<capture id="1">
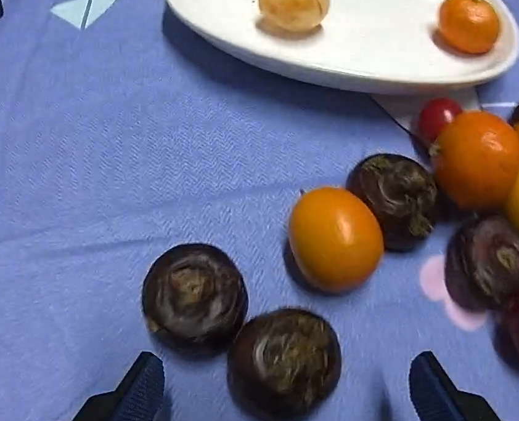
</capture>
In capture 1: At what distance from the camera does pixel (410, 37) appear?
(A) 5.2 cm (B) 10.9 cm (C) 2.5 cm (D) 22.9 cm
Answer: D
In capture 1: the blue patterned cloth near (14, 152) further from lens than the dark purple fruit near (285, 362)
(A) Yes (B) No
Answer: A
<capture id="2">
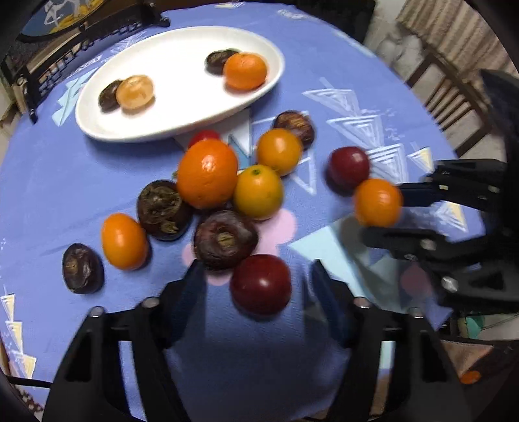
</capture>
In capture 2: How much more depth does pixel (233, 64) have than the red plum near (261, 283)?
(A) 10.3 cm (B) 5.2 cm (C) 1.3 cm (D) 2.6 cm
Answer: B
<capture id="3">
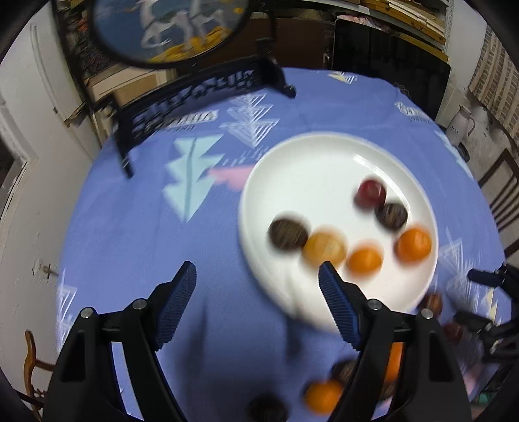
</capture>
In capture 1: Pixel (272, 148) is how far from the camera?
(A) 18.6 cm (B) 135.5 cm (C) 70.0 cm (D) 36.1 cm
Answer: A
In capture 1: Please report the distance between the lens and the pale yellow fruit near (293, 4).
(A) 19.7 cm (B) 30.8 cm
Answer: A
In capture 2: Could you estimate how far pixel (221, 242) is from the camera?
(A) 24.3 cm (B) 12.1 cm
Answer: B
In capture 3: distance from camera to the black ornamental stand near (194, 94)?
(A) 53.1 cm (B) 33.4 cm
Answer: B
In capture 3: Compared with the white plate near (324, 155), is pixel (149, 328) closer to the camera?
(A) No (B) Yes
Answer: B
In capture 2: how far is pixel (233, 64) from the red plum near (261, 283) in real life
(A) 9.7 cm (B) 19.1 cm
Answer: B
